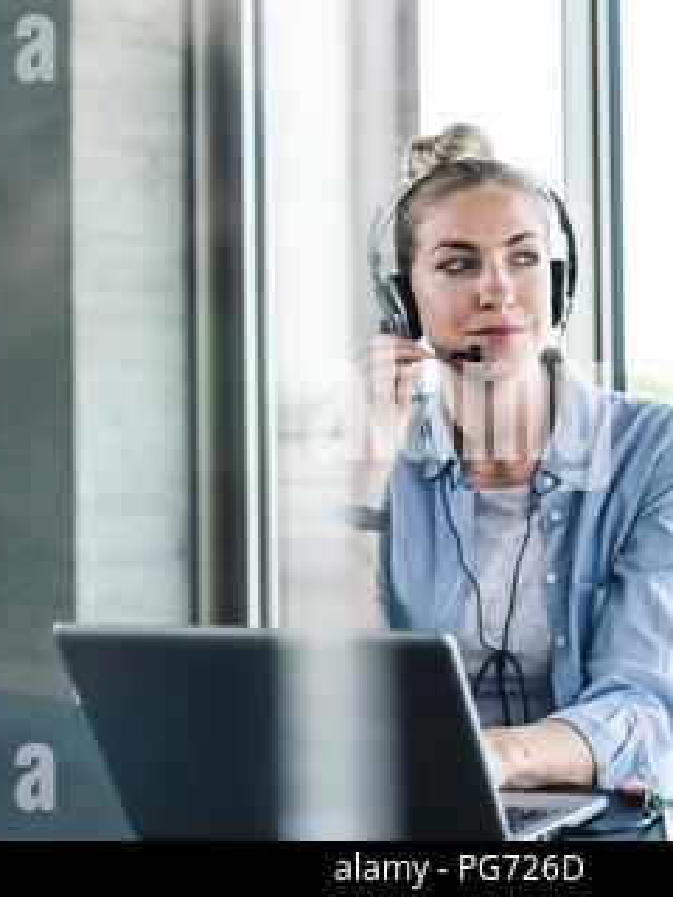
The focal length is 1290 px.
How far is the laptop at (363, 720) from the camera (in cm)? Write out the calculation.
Edge pixels: (114, 793), (600, 796)
Real size ≈ 29.7 cm
Size in the image = √((600 - 114)² + (796 - 793)²) = 486 px
Depth = focal length · real size / size in the image = 1290 · 29.7 / 486 = 78.8 cm
